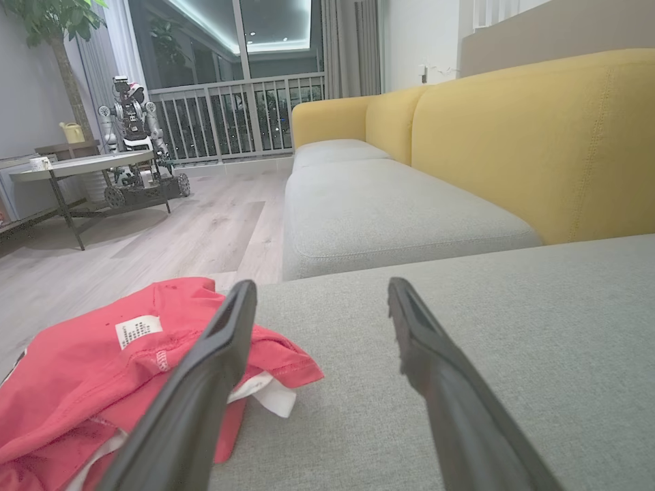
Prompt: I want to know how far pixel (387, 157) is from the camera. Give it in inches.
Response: 74.3 in, roughly.

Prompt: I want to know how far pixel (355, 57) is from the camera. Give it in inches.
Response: 139.3 in, roughly.

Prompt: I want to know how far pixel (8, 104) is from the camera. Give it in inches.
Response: 92.7 in, roughly.

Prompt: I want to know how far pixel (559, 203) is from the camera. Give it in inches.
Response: 28.4 in, roughly.

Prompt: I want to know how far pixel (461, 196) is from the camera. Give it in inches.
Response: 36.6 in, roughly.

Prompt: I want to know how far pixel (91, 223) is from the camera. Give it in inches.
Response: 94.9 in, roughly.

